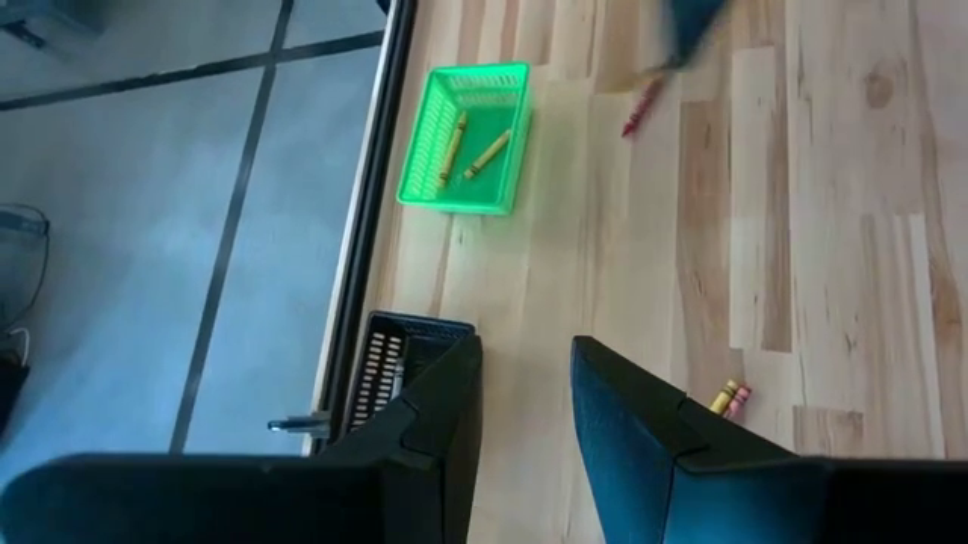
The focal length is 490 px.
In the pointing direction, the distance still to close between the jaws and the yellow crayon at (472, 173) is 42.8 cm.
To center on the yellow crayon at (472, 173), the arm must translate left.
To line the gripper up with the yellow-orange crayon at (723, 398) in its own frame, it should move 17.5 cm to the right and 16.5 cm down.
